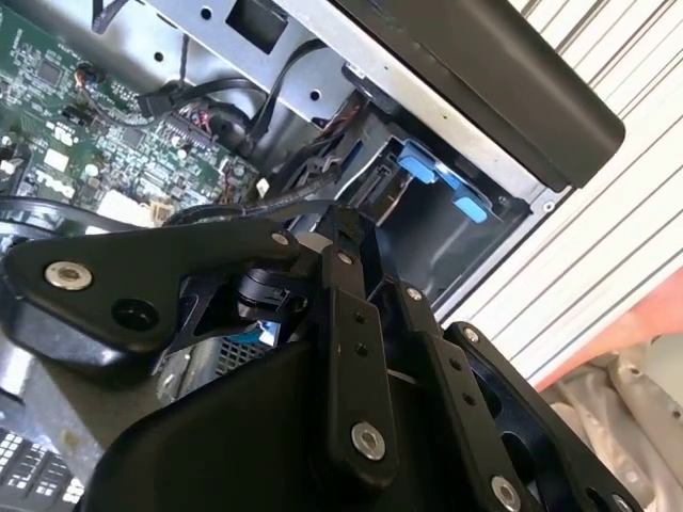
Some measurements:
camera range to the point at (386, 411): 71 millimeters
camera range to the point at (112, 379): 65 millimeters
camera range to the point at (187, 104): 279 millimeters
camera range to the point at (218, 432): 62 millimeters
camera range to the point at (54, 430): 62 millimeters
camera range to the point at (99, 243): 76 millimeters
